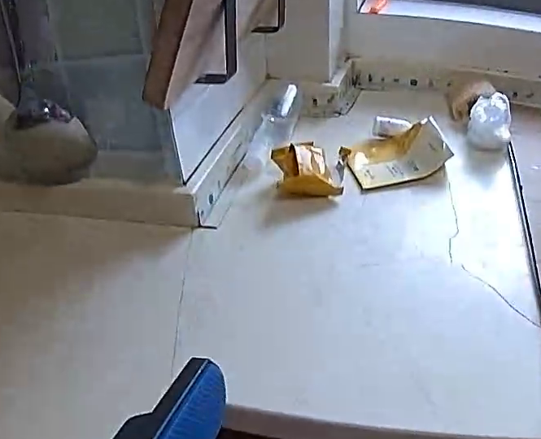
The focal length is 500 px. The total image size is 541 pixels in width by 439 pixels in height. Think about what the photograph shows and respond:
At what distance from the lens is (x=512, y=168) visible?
0.531 meters

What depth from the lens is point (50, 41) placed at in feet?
1.378

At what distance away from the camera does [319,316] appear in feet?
1.288

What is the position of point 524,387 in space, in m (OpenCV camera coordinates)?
(0.178, 0.123, 0.312)

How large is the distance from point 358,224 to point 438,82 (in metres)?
0.346

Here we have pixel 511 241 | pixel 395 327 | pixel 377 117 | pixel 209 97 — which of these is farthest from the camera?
pixel 377 117

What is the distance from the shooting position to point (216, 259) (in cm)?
45.9

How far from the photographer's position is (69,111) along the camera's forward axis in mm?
462

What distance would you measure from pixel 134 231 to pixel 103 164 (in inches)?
2.96

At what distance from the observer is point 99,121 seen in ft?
1.522

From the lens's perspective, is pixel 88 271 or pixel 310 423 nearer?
pixel 310 423

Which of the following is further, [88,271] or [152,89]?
[88,271]

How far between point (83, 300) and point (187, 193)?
0.465 ft

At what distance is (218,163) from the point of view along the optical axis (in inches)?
20.87

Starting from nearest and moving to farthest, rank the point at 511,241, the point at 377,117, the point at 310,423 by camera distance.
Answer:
the point at 310,423 → the point at 511,241 → the point at 377,117

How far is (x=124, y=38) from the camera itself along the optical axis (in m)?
0.403

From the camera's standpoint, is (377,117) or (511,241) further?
(377,117)

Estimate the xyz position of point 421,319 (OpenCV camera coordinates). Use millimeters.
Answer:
(117, 80, 377)

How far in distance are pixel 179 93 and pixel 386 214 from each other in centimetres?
23.1

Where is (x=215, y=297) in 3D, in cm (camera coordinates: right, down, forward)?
(-4.8, 6.5, 42.3)

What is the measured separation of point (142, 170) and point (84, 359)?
19.5cm

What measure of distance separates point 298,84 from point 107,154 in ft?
0.962

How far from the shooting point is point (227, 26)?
1.301ft
